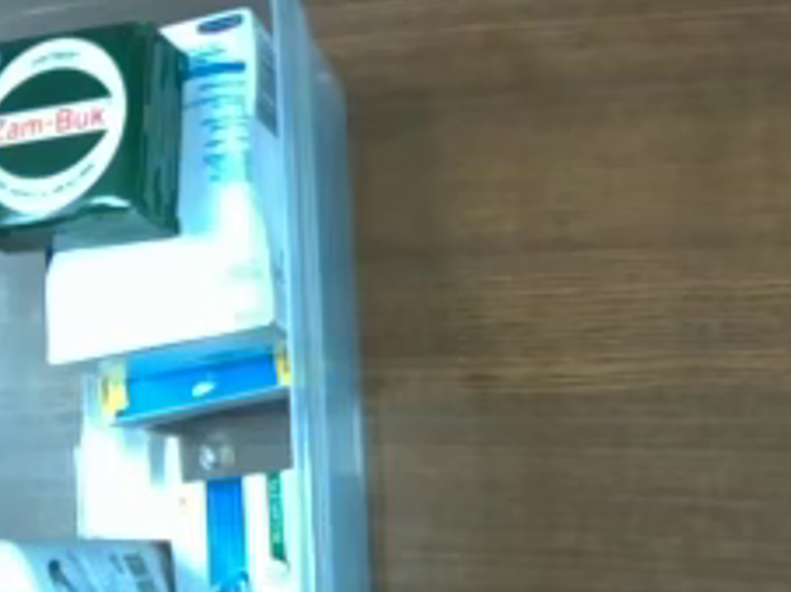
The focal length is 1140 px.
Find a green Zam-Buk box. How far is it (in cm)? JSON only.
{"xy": [82, 89], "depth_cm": 34.5}
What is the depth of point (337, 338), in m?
0.408
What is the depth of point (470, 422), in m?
0.418
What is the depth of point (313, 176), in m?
0.350
